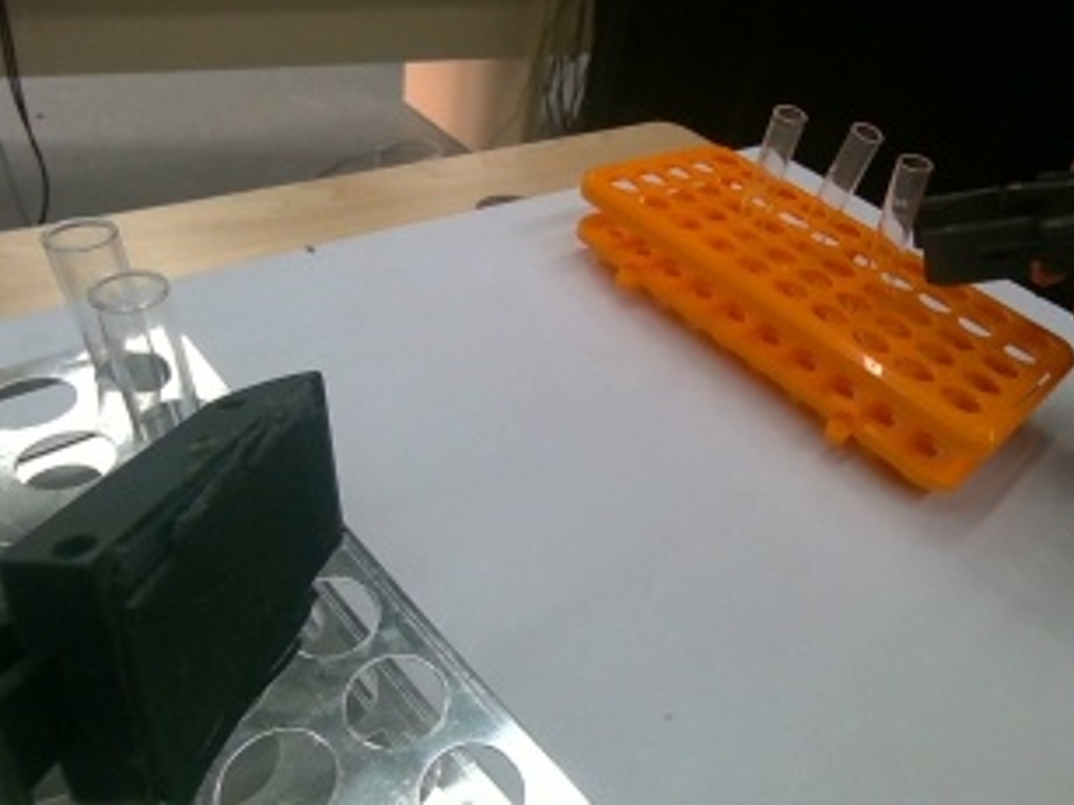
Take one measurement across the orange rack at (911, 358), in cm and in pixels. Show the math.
Real size ≈ 23.8 cm
Edges: (586, 182), (1014, 428)
Apparent size = √((1014 − 586)² + (428 − 182)²) = 494 px
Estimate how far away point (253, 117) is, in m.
1.965
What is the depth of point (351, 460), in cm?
28.4
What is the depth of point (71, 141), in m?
1.689
